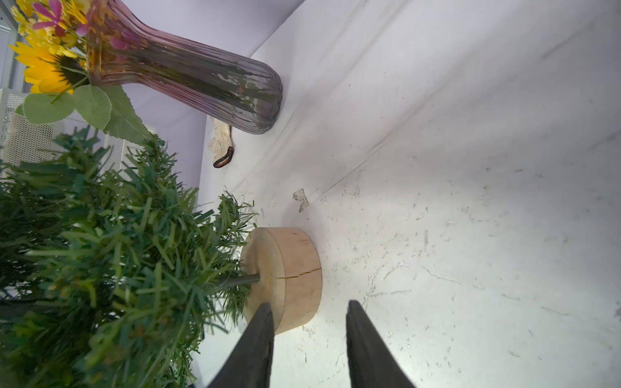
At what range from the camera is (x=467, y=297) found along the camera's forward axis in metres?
0.138

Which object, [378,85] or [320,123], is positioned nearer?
[378,85]

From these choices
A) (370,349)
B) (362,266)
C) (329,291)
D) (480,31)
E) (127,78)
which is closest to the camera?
(370,349)

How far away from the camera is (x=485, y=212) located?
5.34 inches

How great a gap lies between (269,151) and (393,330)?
0.276m

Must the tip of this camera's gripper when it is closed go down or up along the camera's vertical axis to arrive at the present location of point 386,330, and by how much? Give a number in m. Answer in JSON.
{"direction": "down", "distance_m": 0.056}

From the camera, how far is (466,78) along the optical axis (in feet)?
0.495

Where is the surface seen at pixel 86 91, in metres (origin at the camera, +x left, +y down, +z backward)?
(0.251, -0.103, -0.246)

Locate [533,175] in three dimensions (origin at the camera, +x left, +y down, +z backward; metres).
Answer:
(-0.127, -0.007, -0.121)

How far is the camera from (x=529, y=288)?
0.118 metres

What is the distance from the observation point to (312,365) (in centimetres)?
23.4

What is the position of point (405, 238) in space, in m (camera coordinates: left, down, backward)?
(-0.078, 0.036, -0.172)

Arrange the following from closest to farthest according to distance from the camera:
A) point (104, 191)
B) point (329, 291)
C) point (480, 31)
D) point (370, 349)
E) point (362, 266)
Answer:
point (370, 349), point (104, 191), point (480, 31), point (362, 266), point (329, 291)

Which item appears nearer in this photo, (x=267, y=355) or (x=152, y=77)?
(x=267, y=355)

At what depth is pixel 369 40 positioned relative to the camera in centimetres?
22.1

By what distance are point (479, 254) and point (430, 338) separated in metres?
0.064

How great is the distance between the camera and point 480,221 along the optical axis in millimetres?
137

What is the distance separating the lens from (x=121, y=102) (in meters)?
0.300

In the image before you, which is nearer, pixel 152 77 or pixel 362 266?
pixel 362 266

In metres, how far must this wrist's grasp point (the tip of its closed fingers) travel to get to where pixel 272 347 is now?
0.021

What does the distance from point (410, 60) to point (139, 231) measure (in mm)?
224

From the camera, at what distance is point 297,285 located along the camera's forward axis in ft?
0.696

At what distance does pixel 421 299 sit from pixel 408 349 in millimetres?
37

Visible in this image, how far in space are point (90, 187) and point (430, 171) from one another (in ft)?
0.719

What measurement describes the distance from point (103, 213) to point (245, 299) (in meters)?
0.177

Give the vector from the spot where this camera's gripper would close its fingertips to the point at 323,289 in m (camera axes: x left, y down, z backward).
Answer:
(-0.017, 0.050, -0.137)

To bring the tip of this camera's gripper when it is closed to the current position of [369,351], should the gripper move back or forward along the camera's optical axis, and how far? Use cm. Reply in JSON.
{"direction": "back", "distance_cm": 2.9}
